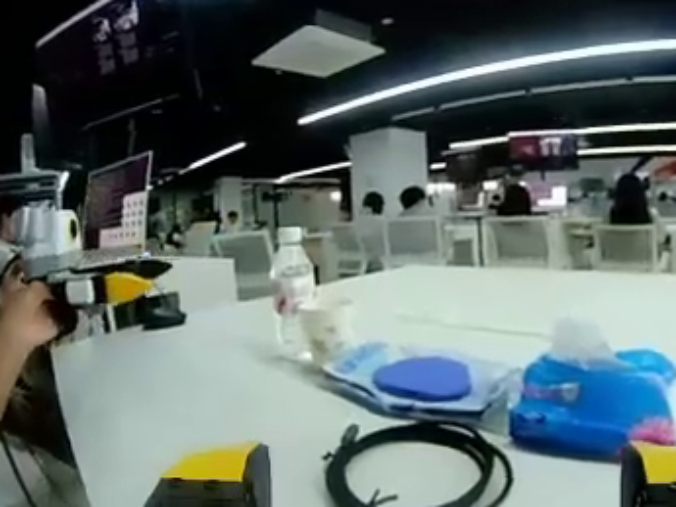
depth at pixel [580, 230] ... 2.545 metres
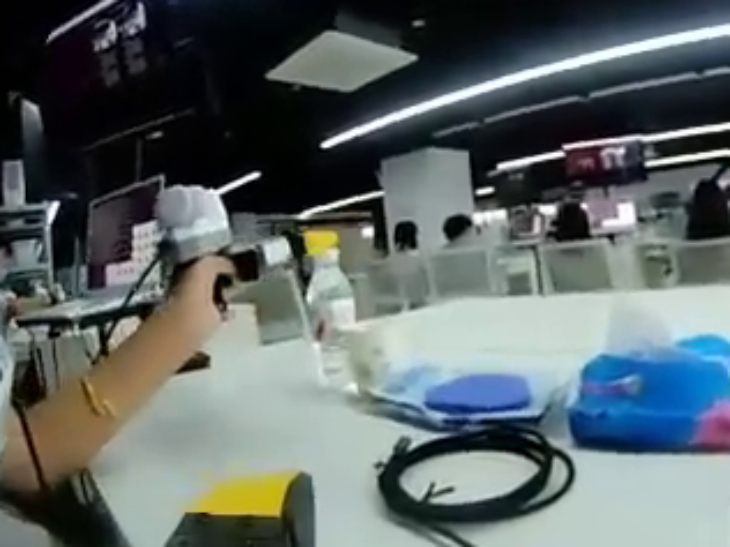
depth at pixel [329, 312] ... 0.607 metres
